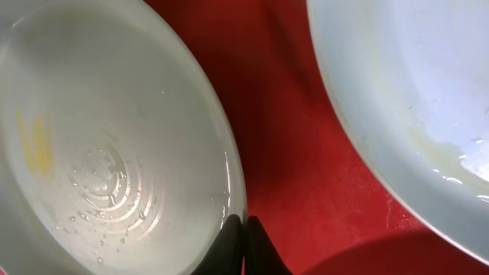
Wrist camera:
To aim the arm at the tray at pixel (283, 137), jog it 1.6 cm to the right and 2.9 cm up.
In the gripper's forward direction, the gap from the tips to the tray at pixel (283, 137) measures 1.9 cm.
